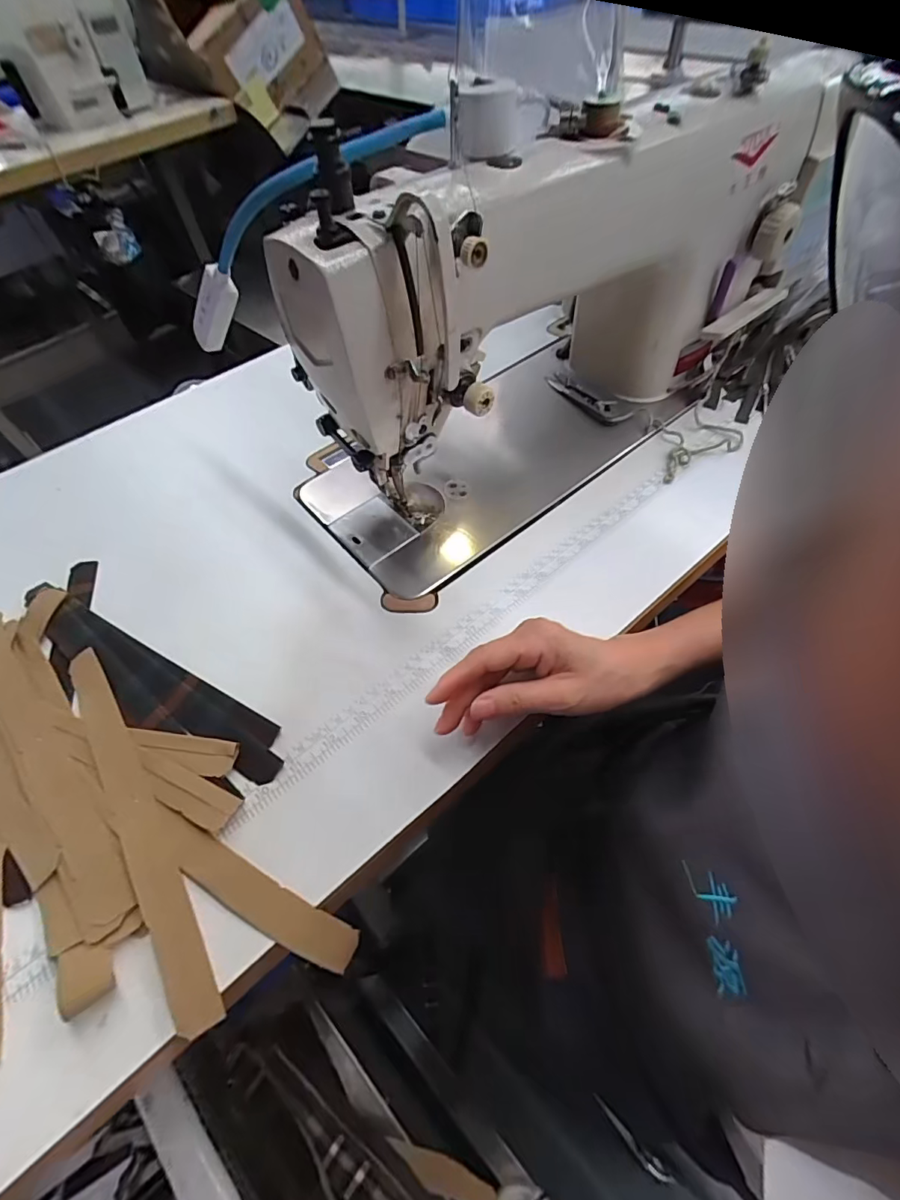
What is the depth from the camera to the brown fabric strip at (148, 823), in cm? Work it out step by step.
Opposite edges: (85, 652), (205, 1031)
Real size parallel to the image plane ≈ 24.8 cm
Apparent size = √((205 − 85)² + (1031 − 652)²) = 398 px
Focal length ≈ 500 px
Depth = focal length × real size / apparent size = 500 × 24.8 / 398 = 31.2 cm
